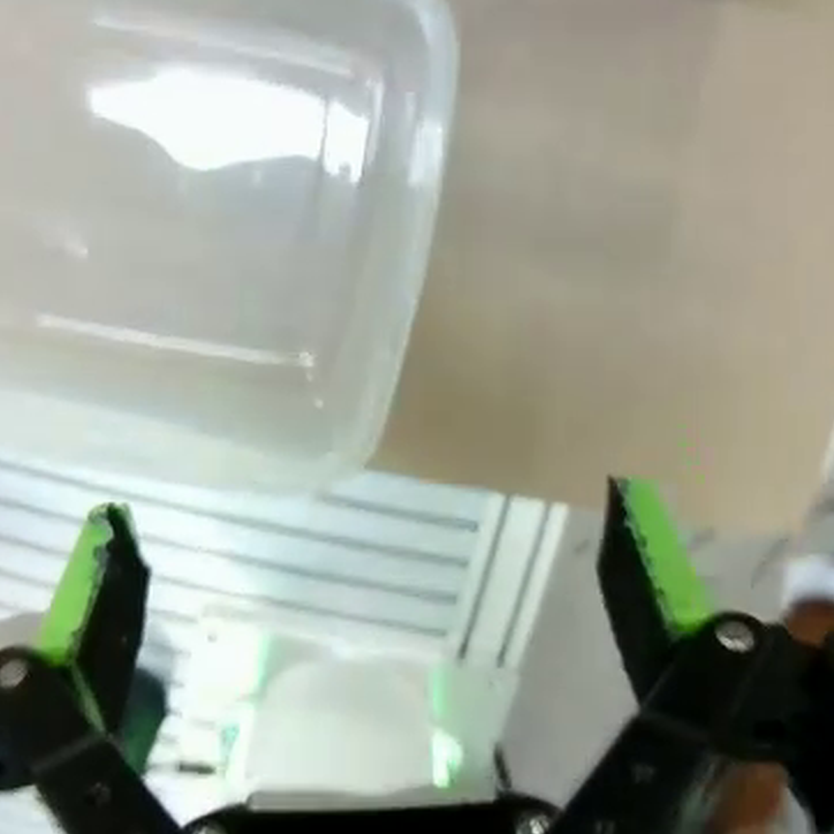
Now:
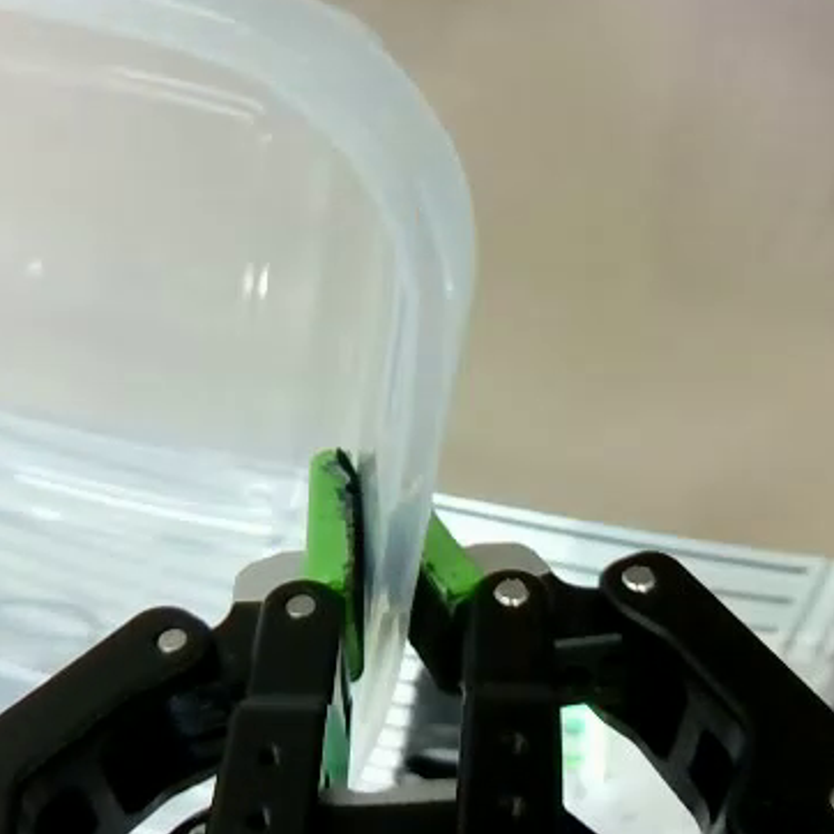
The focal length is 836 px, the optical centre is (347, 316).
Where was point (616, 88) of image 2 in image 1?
[155, 1]
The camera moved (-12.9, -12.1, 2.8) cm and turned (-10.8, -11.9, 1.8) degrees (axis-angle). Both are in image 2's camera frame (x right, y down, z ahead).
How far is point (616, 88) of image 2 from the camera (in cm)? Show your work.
Match in image 1: (155, 1)
Lens distortion: too large to triangulate
Depth ≈ 31.3 cm
